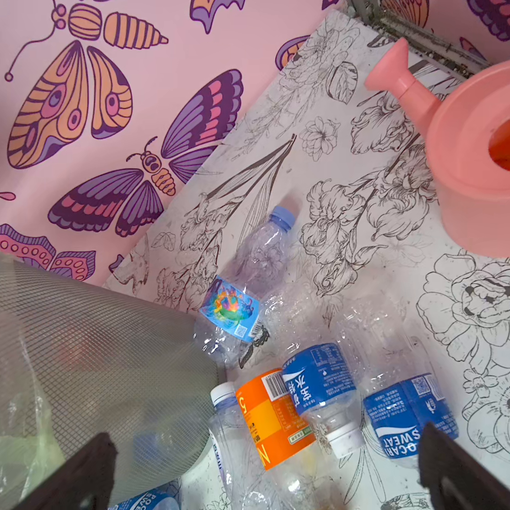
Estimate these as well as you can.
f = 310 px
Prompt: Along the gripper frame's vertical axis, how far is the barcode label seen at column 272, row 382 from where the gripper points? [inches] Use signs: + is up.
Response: -6.0

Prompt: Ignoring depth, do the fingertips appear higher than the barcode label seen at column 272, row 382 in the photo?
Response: no

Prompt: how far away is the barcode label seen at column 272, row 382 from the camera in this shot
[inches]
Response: 12.9

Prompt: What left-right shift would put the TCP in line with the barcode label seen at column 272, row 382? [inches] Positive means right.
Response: +0.2

